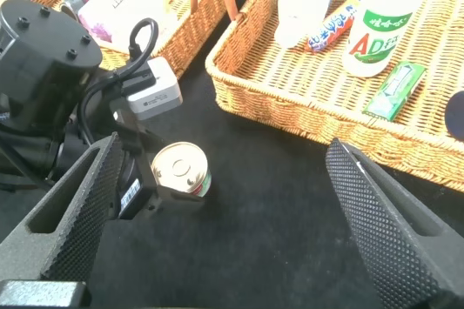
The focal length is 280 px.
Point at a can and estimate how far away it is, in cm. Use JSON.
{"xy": [180, 164], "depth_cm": 31.6}
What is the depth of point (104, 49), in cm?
40.6
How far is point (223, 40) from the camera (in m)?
0.343
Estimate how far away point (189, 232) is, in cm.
32.1
